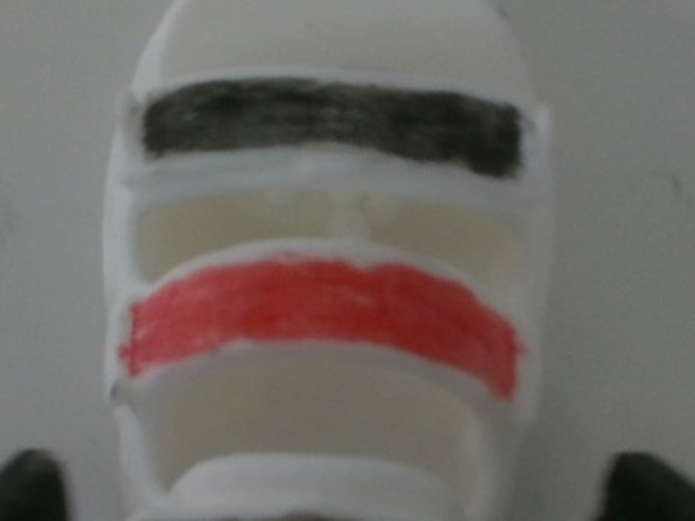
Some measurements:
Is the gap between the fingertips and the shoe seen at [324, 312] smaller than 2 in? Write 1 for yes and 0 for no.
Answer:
1
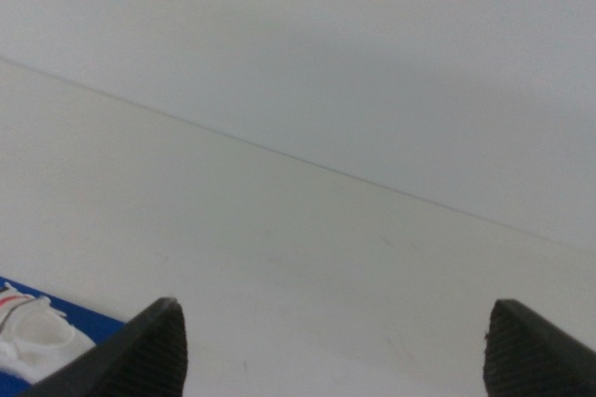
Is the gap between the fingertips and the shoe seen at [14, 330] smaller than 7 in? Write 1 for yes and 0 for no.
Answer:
0
